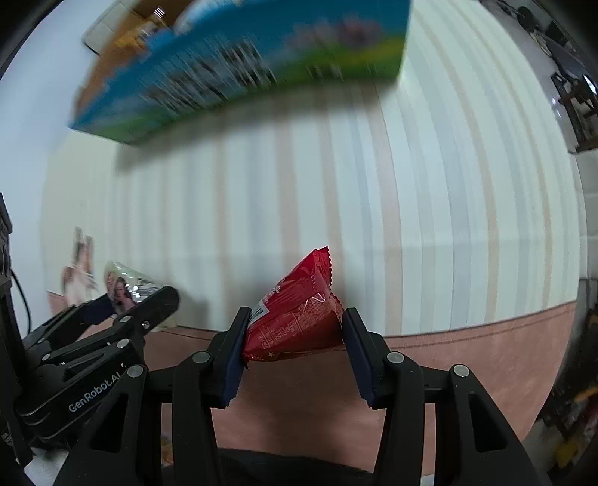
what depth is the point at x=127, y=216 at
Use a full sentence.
From the lens, the point at x=127, y=216 is about 202mm away.
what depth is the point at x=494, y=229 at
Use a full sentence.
From the lens, the point at x=494, y=229 is about 116mm away.
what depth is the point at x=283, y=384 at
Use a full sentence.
From the lens, the point at x=283, y=384 is about 163mm away.
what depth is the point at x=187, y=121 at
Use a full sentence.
From the lens, the point at x=187, y=121 is about 175mm away.
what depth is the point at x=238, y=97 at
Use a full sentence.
From the lens, the point at x=238, y=97 is about 160mm away.
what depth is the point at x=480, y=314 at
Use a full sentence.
From the lens, the point at x=480, y=314 is about 121mm away.
